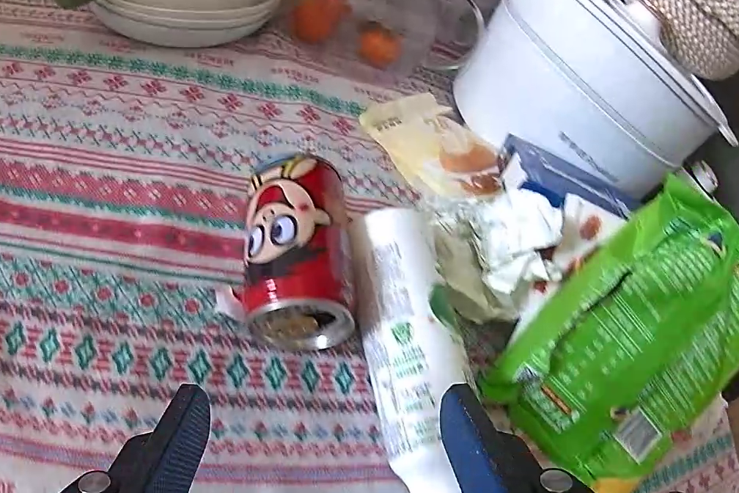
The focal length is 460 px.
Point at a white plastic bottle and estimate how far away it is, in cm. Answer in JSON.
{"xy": [416, 357], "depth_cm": 21.6}
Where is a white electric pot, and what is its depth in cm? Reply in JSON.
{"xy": [562, 72], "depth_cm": 29.0}
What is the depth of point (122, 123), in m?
0.263
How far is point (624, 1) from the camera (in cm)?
35.2
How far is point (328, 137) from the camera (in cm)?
32.8
